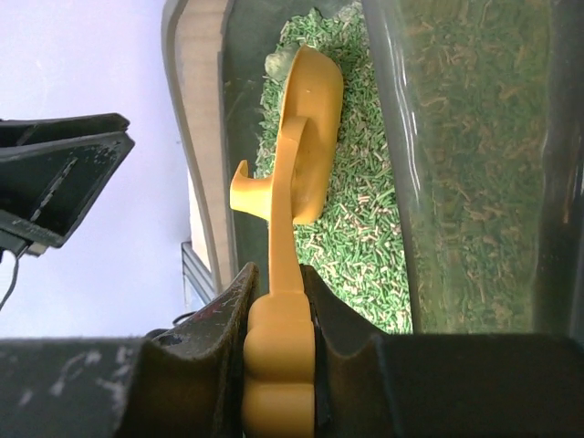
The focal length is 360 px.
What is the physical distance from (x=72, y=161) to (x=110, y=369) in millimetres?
236

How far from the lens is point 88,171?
23.4cm

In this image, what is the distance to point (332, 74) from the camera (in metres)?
0.198

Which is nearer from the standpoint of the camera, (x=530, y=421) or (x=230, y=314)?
(x=530, y=421)

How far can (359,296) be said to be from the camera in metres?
0.219

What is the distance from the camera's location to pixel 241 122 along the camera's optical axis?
0.985ft

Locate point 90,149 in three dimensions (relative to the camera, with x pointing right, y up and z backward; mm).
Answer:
(-130, 47, -229)

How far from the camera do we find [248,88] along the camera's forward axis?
0.967 ft

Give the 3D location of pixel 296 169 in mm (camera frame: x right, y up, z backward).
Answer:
(2, 27, -182)

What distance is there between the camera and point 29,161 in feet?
0.703

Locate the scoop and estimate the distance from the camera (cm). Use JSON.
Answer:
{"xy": [306, 137], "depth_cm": 18.3}

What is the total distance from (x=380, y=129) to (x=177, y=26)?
140 mm

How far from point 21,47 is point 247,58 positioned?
1.510 feet

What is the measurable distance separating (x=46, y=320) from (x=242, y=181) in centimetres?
69.1

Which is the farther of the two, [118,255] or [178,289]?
[178,289]

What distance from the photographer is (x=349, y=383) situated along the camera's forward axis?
56 millimetres

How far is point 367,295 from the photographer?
214 mm

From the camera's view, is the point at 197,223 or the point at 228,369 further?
the point at 197,223
